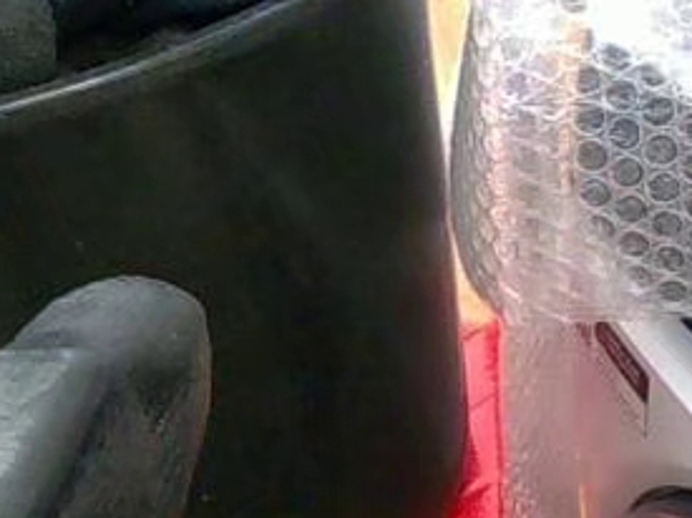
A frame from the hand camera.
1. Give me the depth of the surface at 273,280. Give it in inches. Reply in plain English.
It's about 13.5 inches away.
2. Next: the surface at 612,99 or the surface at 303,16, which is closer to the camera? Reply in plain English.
The surface at 612,99.
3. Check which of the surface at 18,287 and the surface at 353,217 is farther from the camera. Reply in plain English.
The surface at 353,217, I'd say.
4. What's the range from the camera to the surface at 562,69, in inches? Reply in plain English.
Roughly 9.9 inches.
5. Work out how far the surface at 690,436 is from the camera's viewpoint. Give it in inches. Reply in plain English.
The camera is 14.2 inches from the surface at 690,436.
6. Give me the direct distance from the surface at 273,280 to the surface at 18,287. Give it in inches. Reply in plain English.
Roughly 3.1 inches.
